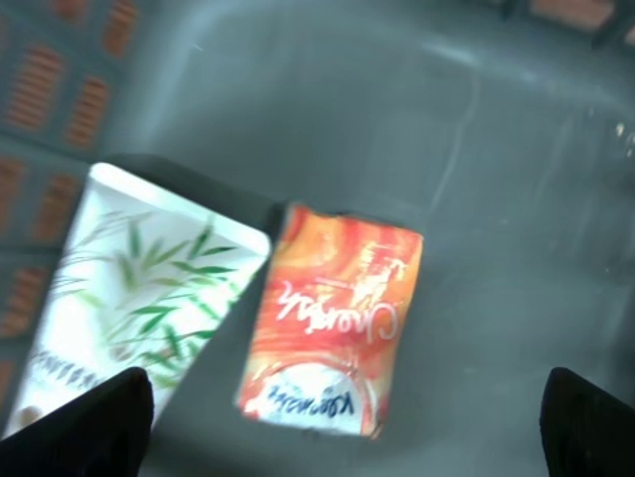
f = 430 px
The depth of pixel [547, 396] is 9 cm.
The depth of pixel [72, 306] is 15 cm.
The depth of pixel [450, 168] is 17 cm.
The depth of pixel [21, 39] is 13 cm.
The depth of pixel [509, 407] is 17 cm.
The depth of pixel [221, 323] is 18 cm.
